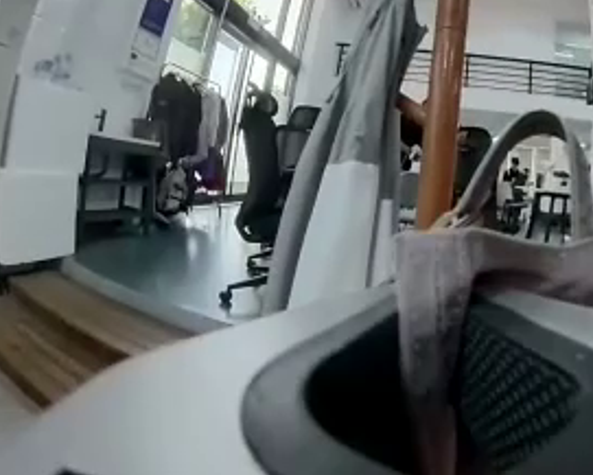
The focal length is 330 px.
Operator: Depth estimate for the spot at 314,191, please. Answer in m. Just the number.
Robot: 0.34
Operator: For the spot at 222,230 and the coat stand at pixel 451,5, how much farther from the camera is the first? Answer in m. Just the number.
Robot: 3.04
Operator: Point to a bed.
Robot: Can't see any bed
